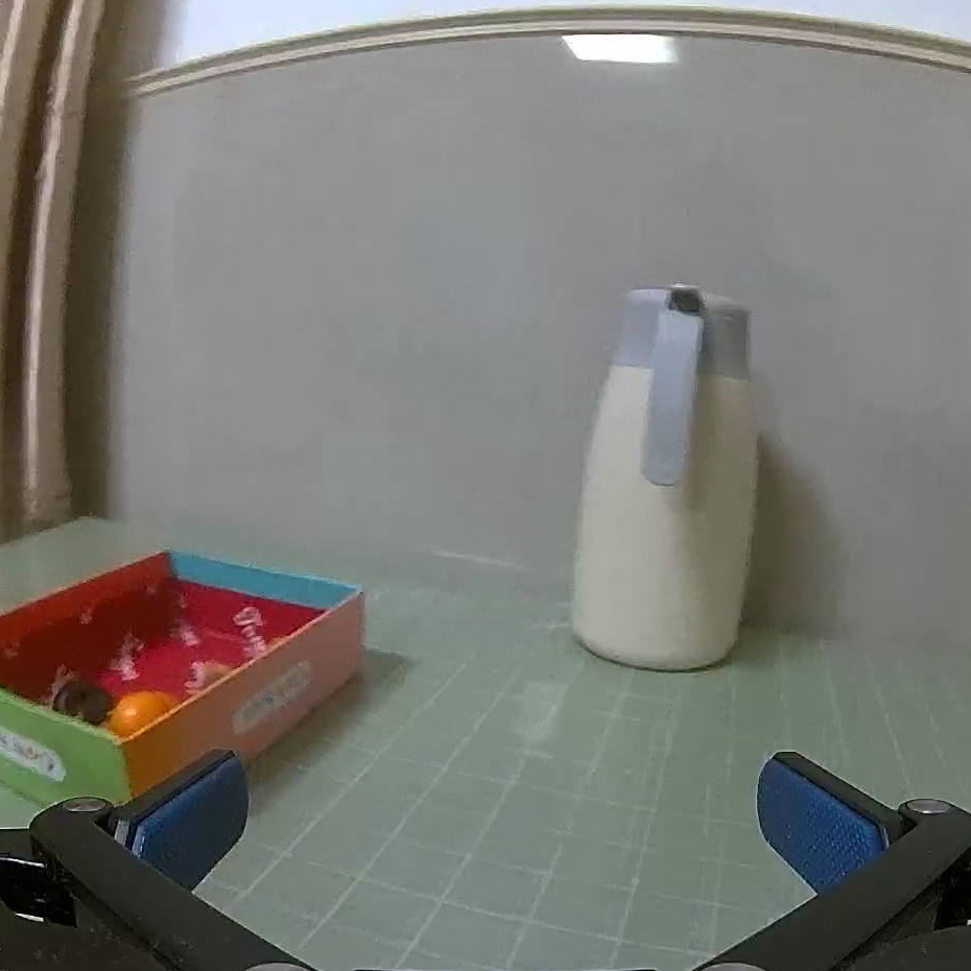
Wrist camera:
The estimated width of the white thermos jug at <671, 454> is 12.1cm.
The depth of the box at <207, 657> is 50.1cm.
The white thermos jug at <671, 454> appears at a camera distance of 46.1cm.
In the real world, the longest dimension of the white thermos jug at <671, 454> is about 26.5cm.
